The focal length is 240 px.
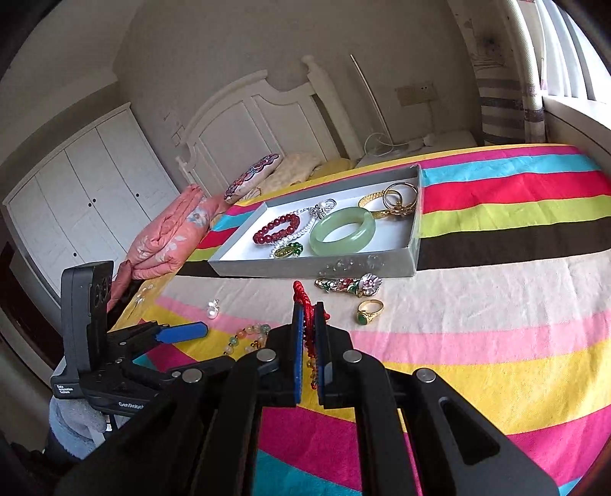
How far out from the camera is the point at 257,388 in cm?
6.3

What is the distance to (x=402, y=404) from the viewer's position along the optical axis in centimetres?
6.6

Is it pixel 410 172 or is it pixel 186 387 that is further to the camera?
pixel 410 172

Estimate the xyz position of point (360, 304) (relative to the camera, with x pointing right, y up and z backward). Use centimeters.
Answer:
(4.4, -4.3, -18.6)

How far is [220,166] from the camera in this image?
1.59m

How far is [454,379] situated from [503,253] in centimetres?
11.6

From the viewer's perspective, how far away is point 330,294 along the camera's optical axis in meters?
0.22

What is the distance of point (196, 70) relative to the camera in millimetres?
1107

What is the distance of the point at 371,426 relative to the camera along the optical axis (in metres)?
0.05

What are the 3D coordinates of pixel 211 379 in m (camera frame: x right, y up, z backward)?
(-0.033, -0.044, -0.068)

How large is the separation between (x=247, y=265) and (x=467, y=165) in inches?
13.77

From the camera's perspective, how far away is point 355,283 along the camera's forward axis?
0.20 m

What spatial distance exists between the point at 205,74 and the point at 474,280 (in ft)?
5.66

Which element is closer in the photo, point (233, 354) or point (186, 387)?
point (186, 387)

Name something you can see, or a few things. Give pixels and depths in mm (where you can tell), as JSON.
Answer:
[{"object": "jade bangle", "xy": [342, 231]}, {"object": "tray", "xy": [306, 267], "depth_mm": 236}, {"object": "red cord bracelet", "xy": [306, 305]}]

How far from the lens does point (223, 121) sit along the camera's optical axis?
1.28 metres

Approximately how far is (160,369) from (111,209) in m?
2.22

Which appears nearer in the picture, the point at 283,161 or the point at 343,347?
the point at 343,347
